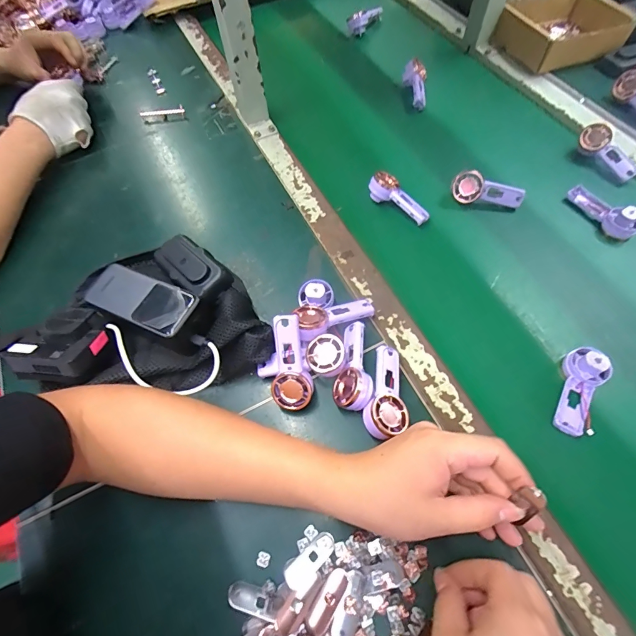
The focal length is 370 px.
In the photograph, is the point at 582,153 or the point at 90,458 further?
the point at 582,153

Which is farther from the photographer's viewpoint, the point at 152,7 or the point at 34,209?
the point at 152,7

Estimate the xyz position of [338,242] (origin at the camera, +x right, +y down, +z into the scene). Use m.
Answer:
(0.026, -0.097, 0.475)

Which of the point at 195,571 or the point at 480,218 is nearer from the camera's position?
the point at 195,571

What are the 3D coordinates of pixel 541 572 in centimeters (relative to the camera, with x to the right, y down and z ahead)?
(18.7, 21.2, 30.8)

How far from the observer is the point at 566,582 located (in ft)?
0.993

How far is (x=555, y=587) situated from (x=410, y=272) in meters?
0.343

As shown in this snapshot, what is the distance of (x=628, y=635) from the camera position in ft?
0.936

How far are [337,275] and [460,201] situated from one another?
0.205 meters

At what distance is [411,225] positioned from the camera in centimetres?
49.3

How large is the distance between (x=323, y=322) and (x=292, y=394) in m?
0.080

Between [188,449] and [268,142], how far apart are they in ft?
1.534

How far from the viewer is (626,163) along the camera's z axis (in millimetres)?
502

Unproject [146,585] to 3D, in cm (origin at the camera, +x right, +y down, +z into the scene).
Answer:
(-14.8, 23.1, 31.9)

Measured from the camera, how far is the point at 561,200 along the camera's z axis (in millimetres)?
505

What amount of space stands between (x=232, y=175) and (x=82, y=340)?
12.06 inches

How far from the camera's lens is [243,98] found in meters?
0.559

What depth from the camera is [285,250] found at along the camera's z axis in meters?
0.472

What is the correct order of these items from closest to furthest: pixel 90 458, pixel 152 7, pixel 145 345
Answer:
pixel 90 458 → pixel 145 345 → pixel 152 7

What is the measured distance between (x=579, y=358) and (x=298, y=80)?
2.084 feet

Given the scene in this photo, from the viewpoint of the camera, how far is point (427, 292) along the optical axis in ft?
1.555

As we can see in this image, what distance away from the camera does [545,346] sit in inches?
15.99

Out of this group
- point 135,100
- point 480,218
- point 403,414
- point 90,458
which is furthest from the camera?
point 135,100
